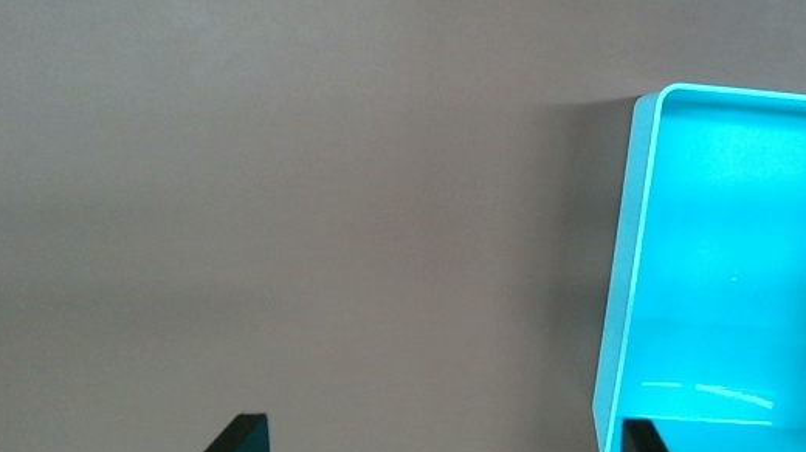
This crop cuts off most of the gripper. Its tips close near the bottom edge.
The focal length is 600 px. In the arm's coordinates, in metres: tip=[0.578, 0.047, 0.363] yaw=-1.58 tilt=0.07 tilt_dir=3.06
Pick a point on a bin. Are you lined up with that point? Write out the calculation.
Bin: at (636, 257)
Spot straight below the gripper: (475, 202)
Offset right in the picture ≈ 0.115 m
Offset up in the picture ≈ -0.022 m
Picture right, in the arm's axes = (cos(yaw), sin(yaw)) = (cos(-1.58), sin(-1.58)) = (-0.009, -1.000)
Picture up, in the arm's axes = (-sin(yaw), cos(yaw)) = (1.000, -0.009)
Move = offset right × picture right + offset up × picture up = 0.115 × (-0.009, -1.000) + (-0.022) × (1.000, -0.009) = (-0.023, -0.115) m
New position = tip + move = (0.578, 0.047) + (-0.023, -0.115) = (0.555, -0.068) m
Distance to move = √((-0.023)² + (-0.115)²) = 0.117 m
Lined up (within 0.02 m)? 0.117 ≥ 0.02, so no
